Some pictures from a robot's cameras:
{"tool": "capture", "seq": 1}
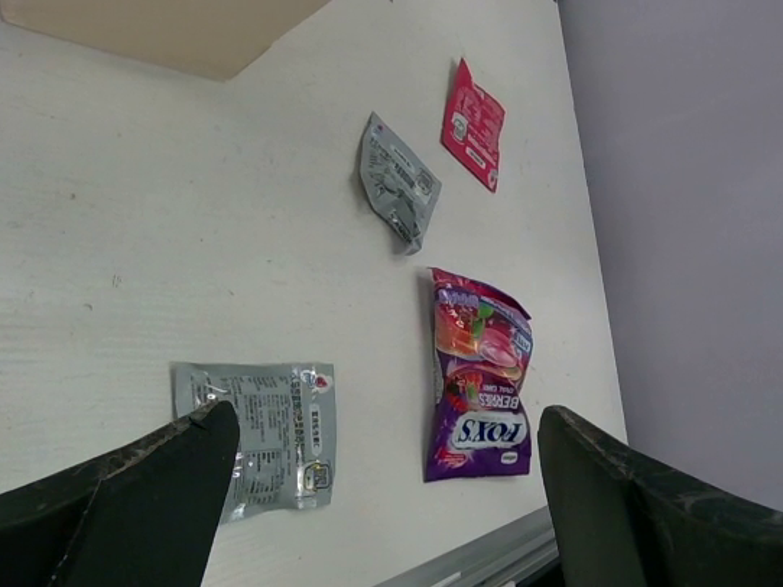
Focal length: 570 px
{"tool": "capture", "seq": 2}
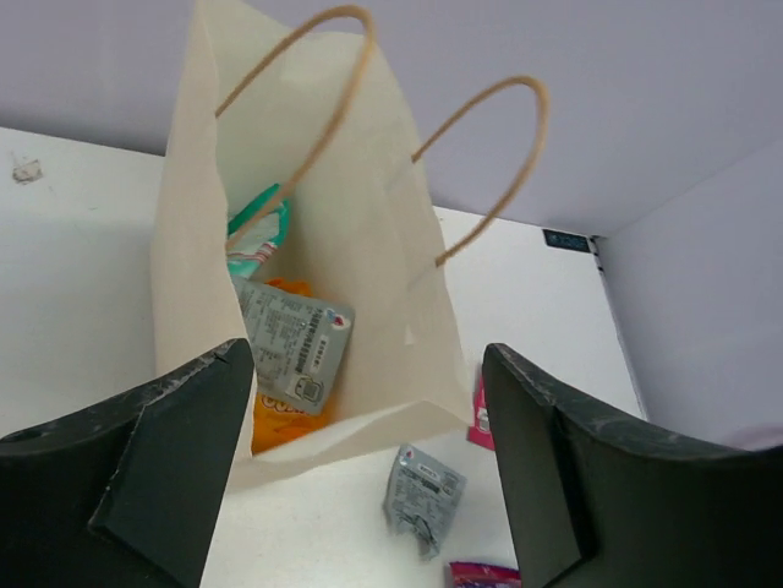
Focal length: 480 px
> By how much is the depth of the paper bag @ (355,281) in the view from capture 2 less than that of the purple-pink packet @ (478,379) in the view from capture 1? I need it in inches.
3.8 inches.
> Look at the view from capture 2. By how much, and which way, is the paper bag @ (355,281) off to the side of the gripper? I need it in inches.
0.7 inches left.
